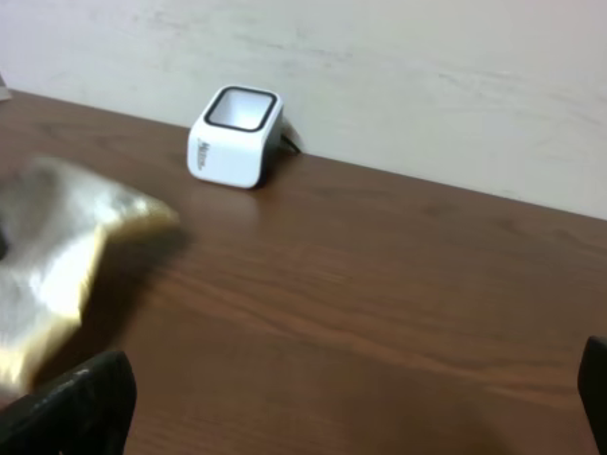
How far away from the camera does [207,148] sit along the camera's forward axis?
513 millimetres

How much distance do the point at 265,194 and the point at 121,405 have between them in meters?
0.437

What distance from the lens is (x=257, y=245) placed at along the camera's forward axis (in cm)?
43.4

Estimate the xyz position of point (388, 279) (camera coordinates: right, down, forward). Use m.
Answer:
(0.080, 0.049, 0.404)

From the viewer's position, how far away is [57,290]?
0.311 meters

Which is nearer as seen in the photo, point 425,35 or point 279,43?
point 425,35

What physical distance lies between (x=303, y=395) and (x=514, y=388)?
0.156 meters

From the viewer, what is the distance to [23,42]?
0.698 meters

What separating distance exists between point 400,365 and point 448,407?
0.045m

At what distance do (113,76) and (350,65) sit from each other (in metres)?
0.361

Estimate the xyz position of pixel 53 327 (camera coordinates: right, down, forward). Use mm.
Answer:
(-157, 63, 292)

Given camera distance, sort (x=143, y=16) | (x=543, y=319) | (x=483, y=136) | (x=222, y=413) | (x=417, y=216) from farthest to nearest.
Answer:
(x=143, y=16) → (x=483, y=136) → (x=417, y=216) → (x=543, y=319) → (x=222, y=413)

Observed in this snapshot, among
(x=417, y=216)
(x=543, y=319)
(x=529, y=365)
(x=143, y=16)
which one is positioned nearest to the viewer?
(x=529, y=365)

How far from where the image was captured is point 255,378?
0.299 metres

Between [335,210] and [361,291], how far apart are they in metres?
0.142

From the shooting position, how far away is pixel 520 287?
1.350ft

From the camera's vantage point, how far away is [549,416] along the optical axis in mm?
286

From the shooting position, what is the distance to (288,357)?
1.040 feet

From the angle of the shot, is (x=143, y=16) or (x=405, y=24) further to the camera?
(x=143, y=16)

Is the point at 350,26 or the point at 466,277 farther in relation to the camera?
the point at 350,26

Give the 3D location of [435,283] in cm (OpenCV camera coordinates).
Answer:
(12.6, 5.3, 40.6)

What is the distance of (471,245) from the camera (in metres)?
0.470

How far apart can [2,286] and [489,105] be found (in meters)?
0.526
